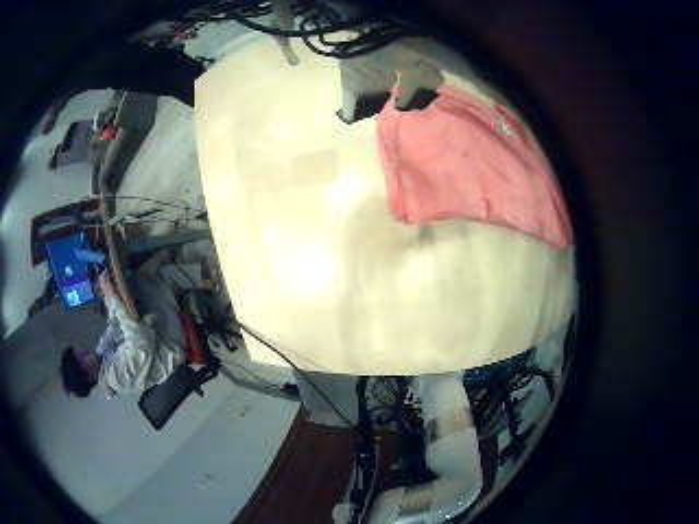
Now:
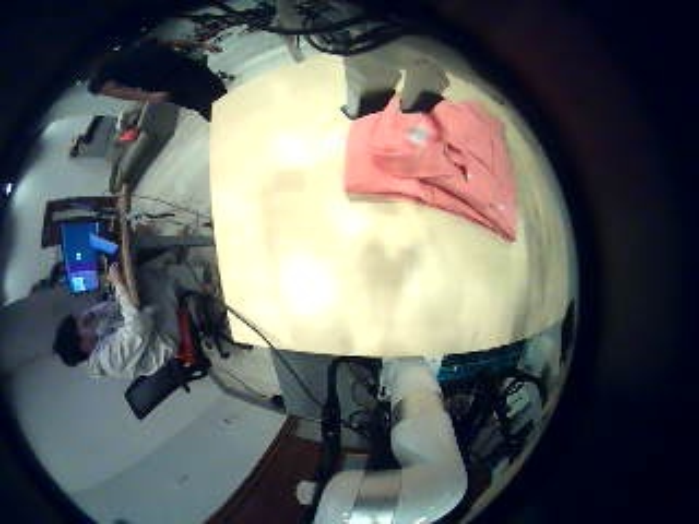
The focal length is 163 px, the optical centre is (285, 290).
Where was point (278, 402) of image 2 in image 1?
[292, 392]
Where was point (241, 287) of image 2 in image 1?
[254, 306]
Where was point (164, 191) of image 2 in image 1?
[149, 186]
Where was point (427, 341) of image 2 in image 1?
[460, 357]
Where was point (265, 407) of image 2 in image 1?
[278, 396]
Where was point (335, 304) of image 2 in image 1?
[373, 327]
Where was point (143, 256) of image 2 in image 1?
[133, 261]
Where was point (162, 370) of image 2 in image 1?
[172, 376]
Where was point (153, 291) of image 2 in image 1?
[151, 297]
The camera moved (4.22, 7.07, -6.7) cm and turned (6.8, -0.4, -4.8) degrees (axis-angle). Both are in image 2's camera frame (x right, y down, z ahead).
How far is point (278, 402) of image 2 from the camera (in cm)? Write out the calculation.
Same point in image 1: (292, 392)
Lens distortion: too large to triangulate
Estimated depth ≈ 140.0 cm
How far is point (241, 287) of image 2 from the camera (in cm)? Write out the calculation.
Same point in image 1: (254, 306)
Lens distortion: small
With the camera's turn undone = (254, 306) rotated by (-6.8, 0.4, 4.8) degrees = (253, 323)
Parallax in y = 323 − 287 = 36 px
Pixels from centre = 323 − 290 = 33 px
Depth = (focal length × move down − pixels from centre × move ahead) ÷ parallax = (163 × 7.07 − 33 × (-6.7)) ÷ 36 = (1152.41 − (-221.1)) ÷ 36 = 1373.51 ÷ 36 = 38.2 cm
